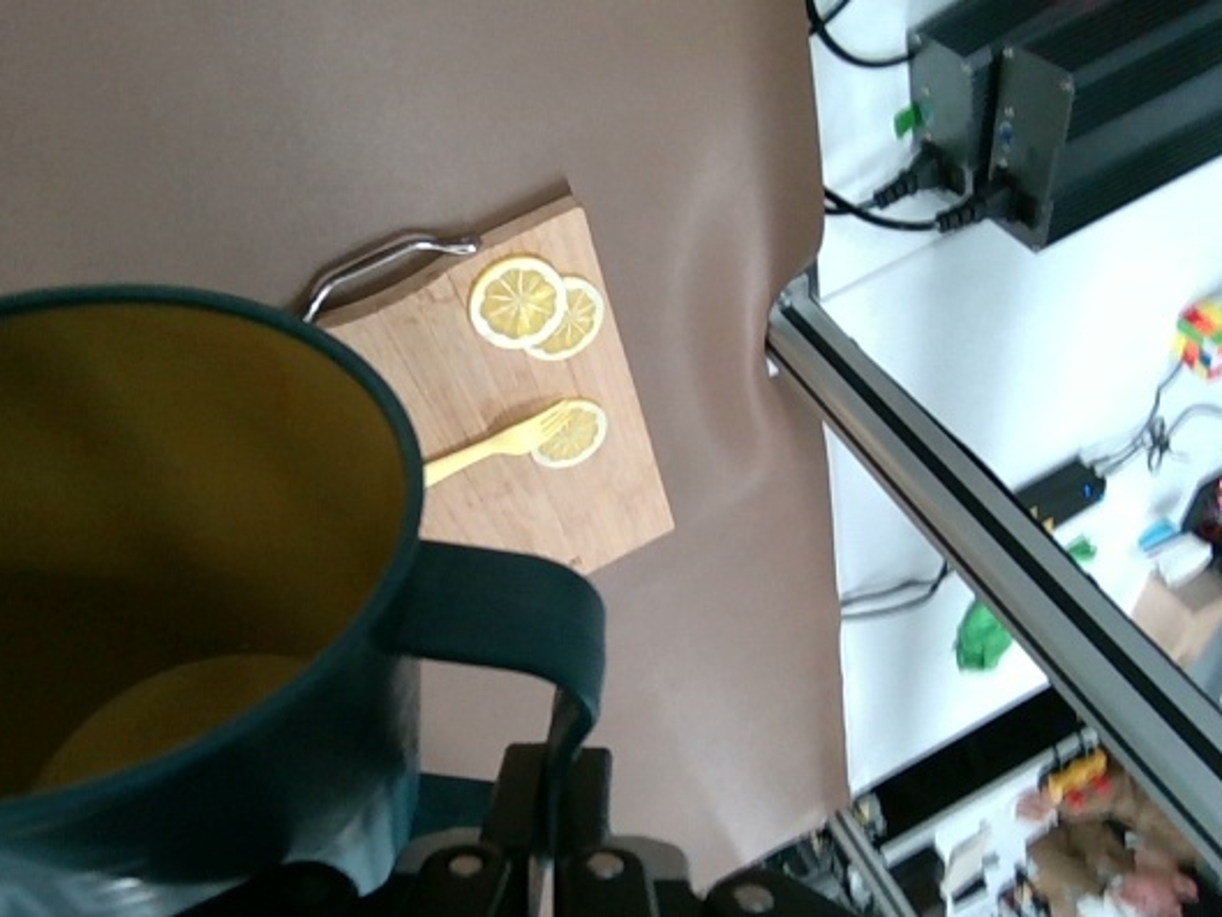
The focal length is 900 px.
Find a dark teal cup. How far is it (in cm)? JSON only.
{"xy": [155, 585], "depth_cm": 16.1}
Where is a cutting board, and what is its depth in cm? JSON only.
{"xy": [583, 516], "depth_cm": 69.6}
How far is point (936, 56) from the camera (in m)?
0.536
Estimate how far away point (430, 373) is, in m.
0.538
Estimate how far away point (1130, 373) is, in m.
0.970
